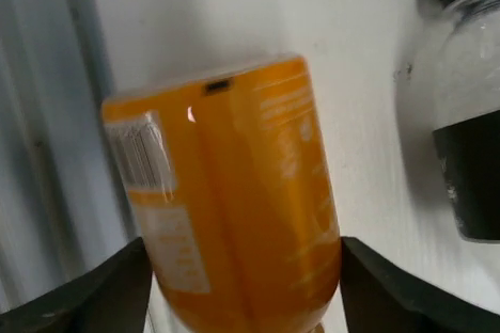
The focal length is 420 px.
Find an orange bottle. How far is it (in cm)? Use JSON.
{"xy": [218, 154], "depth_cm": 10.0}
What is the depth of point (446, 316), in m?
0.078
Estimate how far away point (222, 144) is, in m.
0.099
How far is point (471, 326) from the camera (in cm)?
7.1
